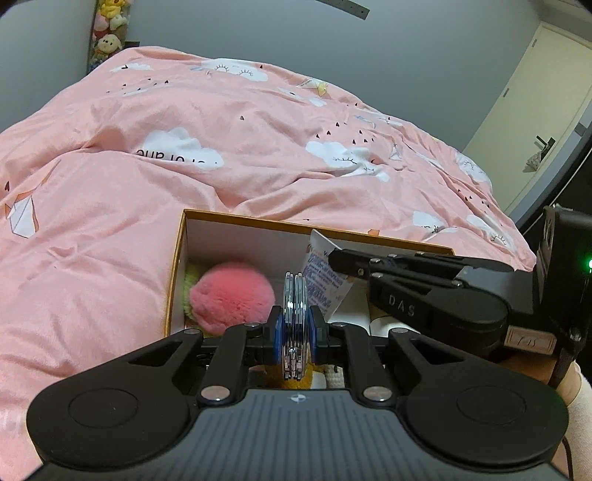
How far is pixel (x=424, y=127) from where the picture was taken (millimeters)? around 2092 millimeters
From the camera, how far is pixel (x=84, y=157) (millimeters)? around 294 millimeters
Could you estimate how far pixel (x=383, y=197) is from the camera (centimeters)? around 55.3 centimeters
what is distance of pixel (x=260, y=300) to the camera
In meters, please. around 0.258 meters
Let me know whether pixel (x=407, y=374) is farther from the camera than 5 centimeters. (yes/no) yes
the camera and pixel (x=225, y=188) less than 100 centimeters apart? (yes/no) yes
